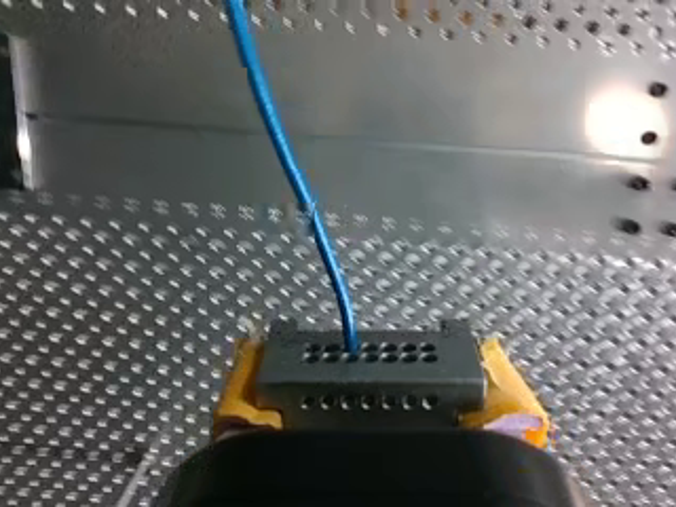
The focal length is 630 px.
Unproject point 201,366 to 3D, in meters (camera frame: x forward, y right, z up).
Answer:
(0.483, -0.103, -0.086)

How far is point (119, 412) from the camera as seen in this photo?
500 mm

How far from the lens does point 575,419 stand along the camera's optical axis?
47.7 centimetres

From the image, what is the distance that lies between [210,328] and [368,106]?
198 mm

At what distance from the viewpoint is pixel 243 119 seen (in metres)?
0.429

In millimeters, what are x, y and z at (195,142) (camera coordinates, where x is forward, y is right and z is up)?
(435, -96, 75)

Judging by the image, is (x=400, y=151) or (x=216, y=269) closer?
(x=400, y=151)

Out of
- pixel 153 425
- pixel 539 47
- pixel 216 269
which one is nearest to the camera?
pixel 539 47

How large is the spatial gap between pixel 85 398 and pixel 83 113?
215 mm

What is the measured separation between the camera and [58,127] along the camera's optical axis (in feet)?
1.436

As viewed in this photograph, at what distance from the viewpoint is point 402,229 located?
0.444 m

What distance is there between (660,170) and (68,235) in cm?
41.0

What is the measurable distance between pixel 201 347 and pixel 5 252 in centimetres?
15.3

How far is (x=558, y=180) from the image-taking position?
428 millimetres

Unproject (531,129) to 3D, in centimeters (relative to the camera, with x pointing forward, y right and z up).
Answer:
(42.0, 12.8, 8.2)

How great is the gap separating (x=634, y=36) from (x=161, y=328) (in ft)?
1.242

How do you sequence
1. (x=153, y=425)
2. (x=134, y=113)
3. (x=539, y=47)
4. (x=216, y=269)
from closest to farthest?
(x=539, y=47) → (x=134, y=113) → (x=216, y=269) → (x=153, y=425)

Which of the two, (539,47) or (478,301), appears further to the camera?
(478,301)

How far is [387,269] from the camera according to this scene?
452 millimetres

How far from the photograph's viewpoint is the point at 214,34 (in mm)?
415

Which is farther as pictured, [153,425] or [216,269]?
[153,425]

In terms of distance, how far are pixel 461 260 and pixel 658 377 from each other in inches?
6.83

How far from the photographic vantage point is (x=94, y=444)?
50.8 cm
